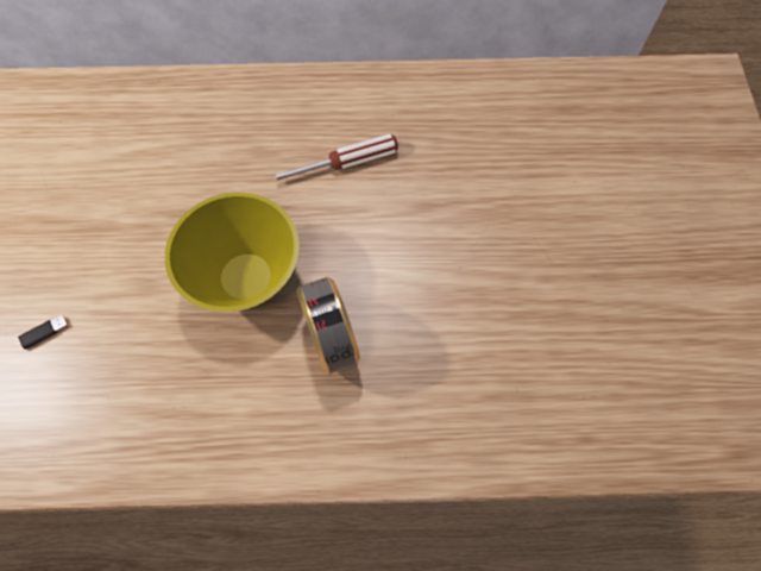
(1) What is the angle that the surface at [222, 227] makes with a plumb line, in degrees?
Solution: Around 29 deg
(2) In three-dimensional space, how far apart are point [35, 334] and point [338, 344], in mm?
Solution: Around 309 mm
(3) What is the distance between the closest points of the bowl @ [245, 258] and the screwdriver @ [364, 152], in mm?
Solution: Around 69 mm
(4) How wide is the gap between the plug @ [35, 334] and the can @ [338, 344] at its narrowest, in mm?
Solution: Around 234 mm
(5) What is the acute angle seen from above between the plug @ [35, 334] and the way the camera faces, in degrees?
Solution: Around 58 deg
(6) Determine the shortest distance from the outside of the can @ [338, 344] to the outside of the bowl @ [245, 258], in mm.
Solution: Around 12 mm
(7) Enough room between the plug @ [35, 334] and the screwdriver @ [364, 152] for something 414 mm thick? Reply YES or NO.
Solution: NO
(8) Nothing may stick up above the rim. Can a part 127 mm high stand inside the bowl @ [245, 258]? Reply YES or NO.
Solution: NO
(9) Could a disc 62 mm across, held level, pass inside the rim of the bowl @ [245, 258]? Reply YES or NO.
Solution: YES
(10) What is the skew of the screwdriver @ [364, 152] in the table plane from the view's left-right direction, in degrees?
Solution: Around 20 deg
